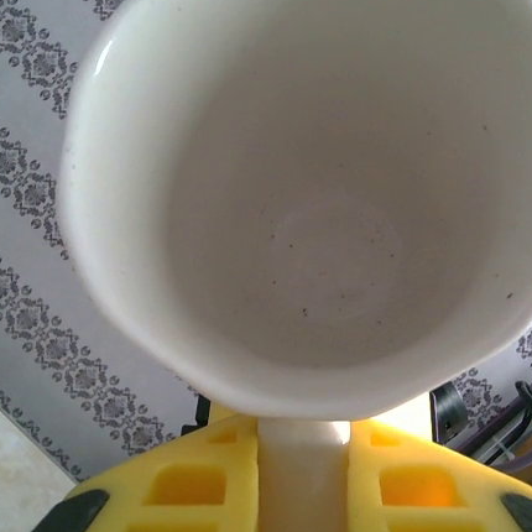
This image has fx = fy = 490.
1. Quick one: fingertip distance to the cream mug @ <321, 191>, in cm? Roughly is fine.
6
